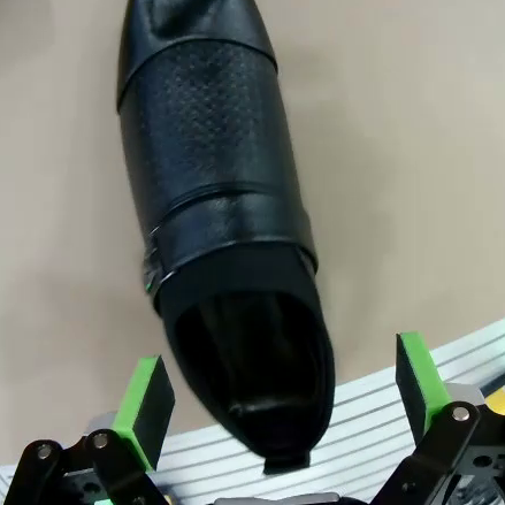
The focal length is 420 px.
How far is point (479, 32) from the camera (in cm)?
22.8
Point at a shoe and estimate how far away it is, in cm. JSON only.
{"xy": [214, 206], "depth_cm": 16.0}
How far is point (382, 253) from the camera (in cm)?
26.2
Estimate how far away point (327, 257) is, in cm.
25.7
